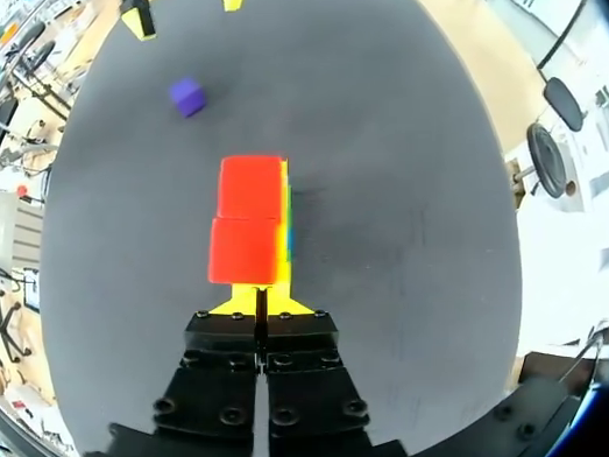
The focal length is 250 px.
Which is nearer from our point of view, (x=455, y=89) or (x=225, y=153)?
(x=225, y=153)

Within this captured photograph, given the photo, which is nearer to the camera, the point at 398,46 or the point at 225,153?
the point at 225,153

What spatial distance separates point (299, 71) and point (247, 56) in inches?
3.01

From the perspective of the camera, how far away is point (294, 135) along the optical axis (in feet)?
0.800

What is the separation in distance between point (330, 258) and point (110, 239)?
23.9cm

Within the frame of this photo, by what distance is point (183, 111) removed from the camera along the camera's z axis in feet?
0.748

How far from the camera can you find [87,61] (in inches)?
43.76

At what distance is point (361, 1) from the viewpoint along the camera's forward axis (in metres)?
0.297

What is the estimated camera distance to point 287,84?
0.254m

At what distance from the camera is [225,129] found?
240mm

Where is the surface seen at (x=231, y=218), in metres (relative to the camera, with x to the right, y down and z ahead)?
(-0.033, -0.004, 0.107)

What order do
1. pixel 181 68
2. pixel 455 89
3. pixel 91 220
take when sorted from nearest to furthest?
pixel 91 220 → pixel 181 68 → pixel 455 89

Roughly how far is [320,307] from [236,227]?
0.140 m

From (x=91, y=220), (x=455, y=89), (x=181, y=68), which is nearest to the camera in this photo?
(x=91, y=220)

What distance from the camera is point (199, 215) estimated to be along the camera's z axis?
0.225 m

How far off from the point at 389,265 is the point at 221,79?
28.6 centimetres

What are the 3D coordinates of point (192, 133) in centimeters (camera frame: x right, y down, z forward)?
(-12.3, -10.4, 23.8)

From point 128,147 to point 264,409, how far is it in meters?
0.335

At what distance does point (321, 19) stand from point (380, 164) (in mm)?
261

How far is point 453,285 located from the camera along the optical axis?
0.754ft

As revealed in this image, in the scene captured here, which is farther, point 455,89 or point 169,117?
point 455,89

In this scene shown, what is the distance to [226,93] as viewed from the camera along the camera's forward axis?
0.814ft

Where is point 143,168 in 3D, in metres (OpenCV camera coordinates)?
(-0.180, -0.065, 0.228)
